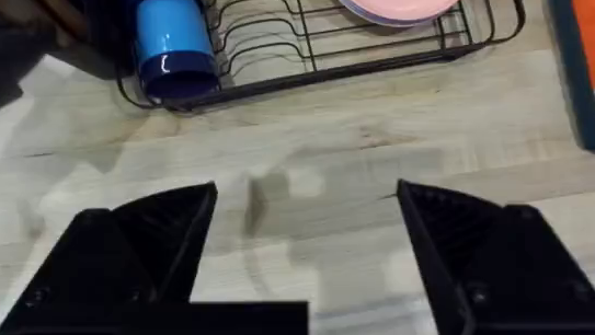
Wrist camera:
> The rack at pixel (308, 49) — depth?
0.468m
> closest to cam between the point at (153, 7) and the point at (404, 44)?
The point at (153, 7)
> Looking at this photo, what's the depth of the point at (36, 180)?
0.439m
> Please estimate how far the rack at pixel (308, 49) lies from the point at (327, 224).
0.205m
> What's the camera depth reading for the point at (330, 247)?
0.453m
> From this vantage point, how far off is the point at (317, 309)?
0.446m
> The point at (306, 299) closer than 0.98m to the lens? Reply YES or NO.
YES
